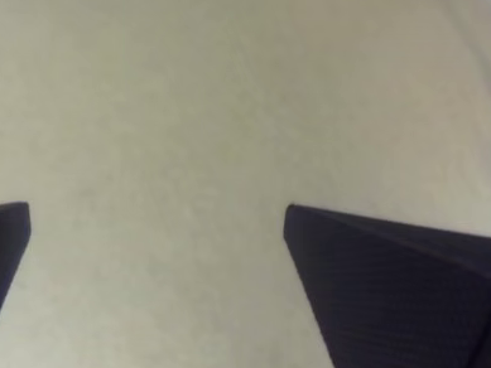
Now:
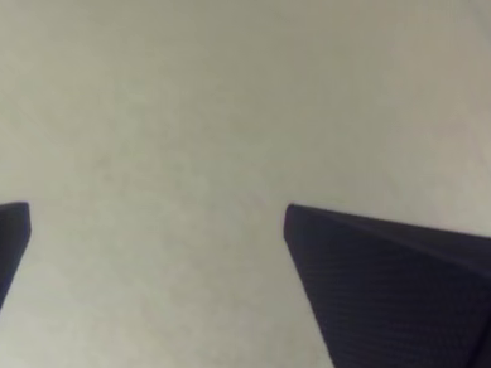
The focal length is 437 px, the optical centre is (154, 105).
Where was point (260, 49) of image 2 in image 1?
[248, 64]
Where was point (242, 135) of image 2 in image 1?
[231, 150]
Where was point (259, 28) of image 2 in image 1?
[247, 43]
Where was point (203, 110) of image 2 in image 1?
[193, 125]
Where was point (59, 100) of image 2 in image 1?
[51, 116]
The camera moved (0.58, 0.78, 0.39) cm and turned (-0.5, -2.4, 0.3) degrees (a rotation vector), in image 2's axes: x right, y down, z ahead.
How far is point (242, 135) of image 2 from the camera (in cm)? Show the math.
Same point in image 1: (231, 150)
Lens distortion: small
Corrected for the turn = (231, 150) rotated by (0.5, 2.4, -0.3) degrees = (250, 146)
Disparity in y = 146 - 135 = 11 px
Pixels from centre = 146 - 105 = 41 px
Depth = (focal length × move down - pixels from centre × move ahead) / disparity = (437 × 0.78 - 41 × 0.39) / 11 = (340.86 - 15.99) / 11 = 324.87 / 11 = 29.5 cm
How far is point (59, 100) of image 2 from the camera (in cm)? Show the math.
Same point in image 1: (51, 116)
Lens distortion: small
Corrected for the turn = (51, 116) rotated by (0.5, 2.4, -0.3) degrees = (70, 113)
Disparity in y = 113 - 100 = 13 px
Pixels from centre = 113 - 105 = 8 px
Depth = (focal length × move down - pixels from centre × move ahead) / disparity = (437 × 0.78 - 8 × 0.39) / 13 = (340.86 - 3.12) / 13 = 337.74 / 13 = 26.0 cm
